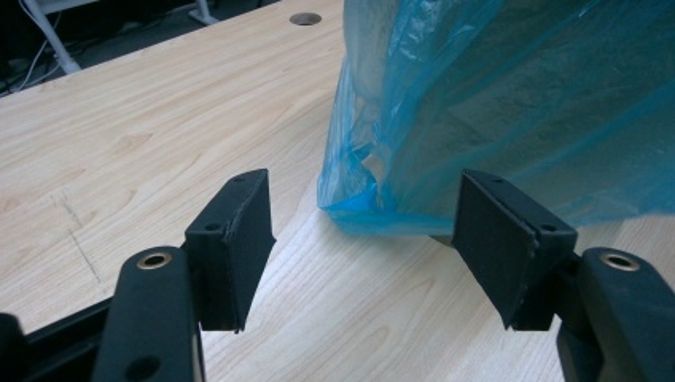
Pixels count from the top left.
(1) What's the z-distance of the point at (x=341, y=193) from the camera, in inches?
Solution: ~9.8in
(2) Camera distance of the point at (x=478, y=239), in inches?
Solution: ~3.7in
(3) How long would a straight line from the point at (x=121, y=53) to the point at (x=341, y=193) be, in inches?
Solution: ~78.7in
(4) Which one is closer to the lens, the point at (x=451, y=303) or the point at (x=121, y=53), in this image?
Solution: The point at (x=451, y=303)
